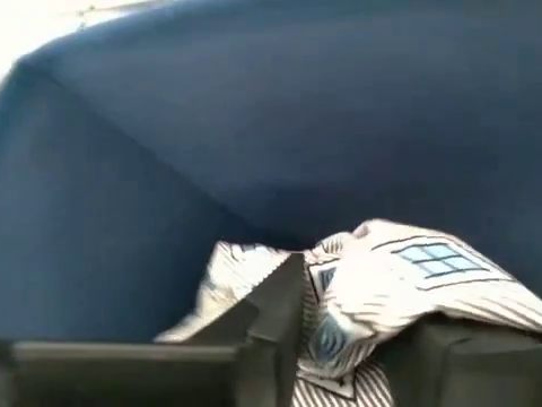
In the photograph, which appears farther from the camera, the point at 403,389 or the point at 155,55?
the point at 155,55

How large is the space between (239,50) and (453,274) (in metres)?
0.079

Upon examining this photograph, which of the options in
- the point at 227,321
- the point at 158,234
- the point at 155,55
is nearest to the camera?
the point at 227,321

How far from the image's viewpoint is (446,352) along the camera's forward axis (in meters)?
0.055

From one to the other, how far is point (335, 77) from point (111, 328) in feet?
0.450

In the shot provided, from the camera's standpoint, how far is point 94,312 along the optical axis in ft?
0.506

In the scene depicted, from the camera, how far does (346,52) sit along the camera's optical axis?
9.0 cm

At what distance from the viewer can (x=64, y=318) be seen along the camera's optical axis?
14.6 cm

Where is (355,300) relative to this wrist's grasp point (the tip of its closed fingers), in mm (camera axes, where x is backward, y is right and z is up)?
(30, -1, -2)

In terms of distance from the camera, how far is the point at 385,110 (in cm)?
10.2

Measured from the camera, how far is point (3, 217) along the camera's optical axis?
0.130m

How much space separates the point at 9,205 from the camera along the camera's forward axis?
0.131m

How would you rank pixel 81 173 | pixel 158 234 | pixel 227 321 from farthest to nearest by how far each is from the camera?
pixel 158 234 > pixel 81 173 > pixel 227 321

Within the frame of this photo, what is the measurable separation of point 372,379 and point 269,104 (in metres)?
0.084

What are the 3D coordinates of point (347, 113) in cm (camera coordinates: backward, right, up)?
(-10.8, 2.3, 2.7)

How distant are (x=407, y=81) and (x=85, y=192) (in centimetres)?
12.4

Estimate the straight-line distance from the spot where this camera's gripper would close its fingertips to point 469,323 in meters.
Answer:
0.049

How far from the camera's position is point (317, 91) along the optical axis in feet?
0.343

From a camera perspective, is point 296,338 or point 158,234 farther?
point 158,234

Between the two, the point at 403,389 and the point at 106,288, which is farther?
the point at 106,288

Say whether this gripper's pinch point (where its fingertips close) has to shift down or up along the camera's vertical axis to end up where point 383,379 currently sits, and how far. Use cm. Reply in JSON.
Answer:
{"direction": "down", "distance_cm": 2.2}

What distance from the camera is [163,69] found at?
12.0 cm

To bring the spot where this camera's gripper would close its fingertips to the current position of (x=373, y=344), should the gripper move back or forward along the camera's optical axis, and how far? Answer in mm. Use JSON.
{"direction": "back", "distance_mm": 30}

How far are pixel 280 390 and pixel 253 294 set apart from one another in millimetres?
20

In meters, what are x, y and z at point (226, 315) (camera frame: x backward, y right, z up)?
(-0.067, -0.008, -0.020)

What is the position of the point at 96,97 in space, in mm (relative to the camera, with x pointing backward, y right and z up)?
(-144, -66, 40)

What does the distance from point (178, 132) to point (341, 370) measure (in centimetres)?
10.5
